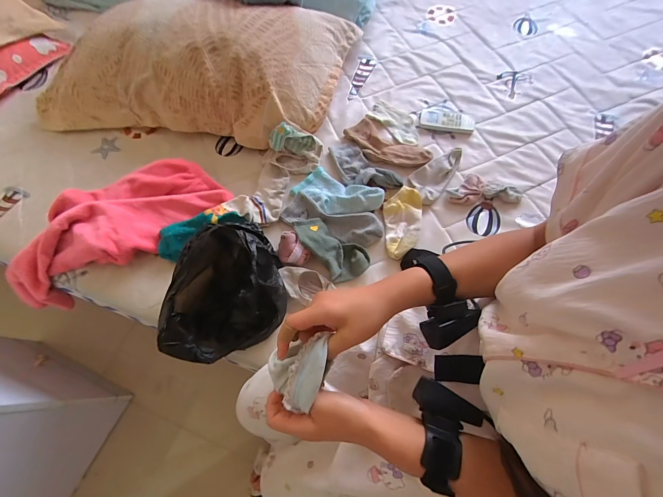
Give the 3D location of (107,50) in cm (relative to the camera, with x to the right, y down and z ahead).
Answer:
(-51.0, -45.3, 71.0)

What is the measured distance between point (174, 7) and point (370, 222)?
676 mm

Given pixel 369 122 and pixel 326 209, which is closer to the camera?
pixel 326 209

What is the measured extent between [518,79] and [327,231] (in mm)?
680

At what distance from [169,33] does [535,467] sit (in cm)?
93.5

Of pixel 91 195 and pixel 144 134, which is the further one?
pixel 144 134

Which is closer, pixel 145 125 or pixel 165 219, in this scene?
pixel 165 219

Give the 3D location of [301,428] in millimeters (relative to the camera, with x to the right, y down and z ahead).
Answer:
(-32, 188, 325)

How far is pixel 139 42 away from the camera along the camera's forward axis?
693mm

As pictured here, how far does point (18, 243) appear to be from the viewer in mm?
673

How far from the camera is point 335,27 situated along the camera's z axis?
30.92 inches

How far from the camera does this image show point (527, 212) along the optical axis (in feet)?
2.172

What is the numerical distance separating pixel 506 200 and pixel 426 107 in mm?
317

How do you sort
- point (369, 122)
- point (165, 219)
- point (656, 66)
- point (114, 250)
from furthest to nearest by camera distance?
point (656, 66), point (369, 122), point (165, 219), point (114, 250)

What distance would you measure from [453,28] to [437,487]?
1113 mm

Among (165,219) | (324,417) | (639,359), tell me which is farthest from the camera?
(165,219)

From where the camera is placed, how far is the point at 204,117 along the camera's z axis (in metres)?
0.724

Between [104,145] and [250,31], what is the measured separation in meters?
0.448

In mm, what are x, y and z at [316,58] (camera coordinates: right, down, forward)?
(-36, -445, 727)

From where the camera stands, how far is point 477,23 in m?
0.956

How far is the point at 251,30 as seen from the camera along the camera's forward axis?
68.0 centimetres

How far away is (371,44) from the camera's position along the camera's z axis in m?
0.897

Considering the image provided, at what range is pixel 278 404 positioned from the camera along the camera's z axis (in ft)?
1.132
